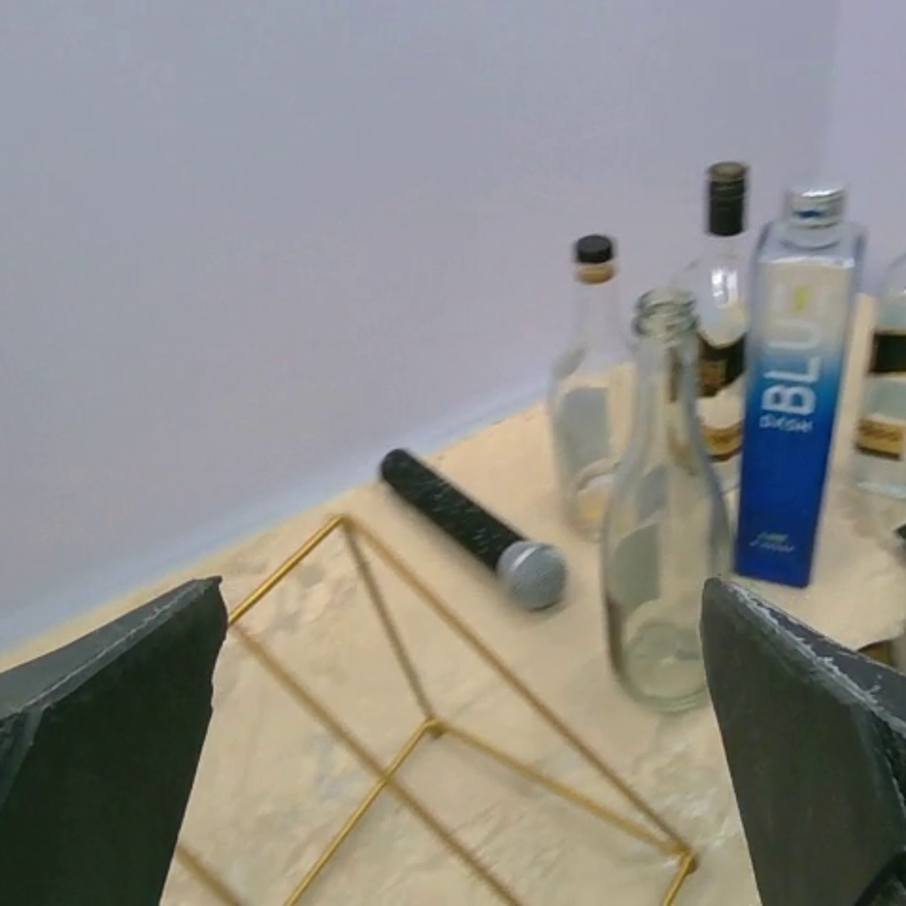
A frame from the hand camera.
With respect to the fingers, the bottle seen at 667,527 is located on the right.
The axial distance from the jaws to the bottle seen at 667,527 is 19.7 cm.
